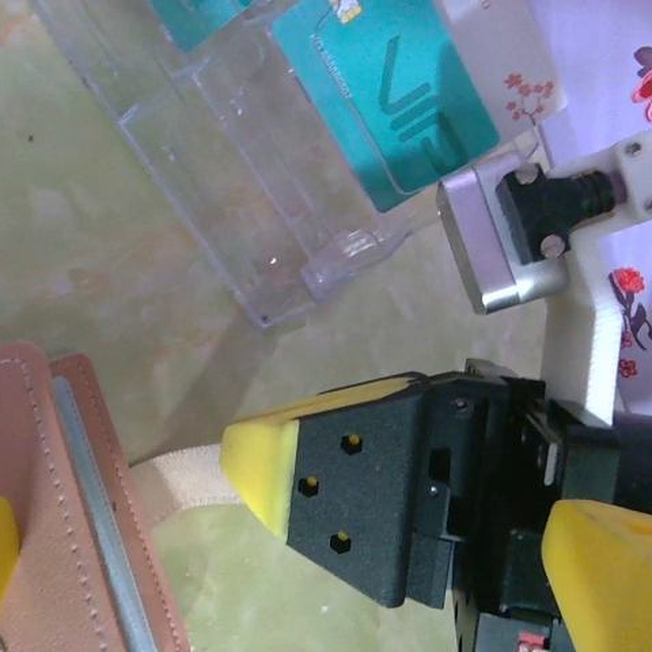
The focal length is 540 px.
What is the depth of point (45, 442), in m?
0.096
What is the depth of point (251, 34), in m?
0.198
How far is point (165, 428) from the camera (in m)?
0.189
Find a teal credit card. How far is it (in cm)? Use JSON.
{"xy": [376, 64], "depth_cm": 20.3}
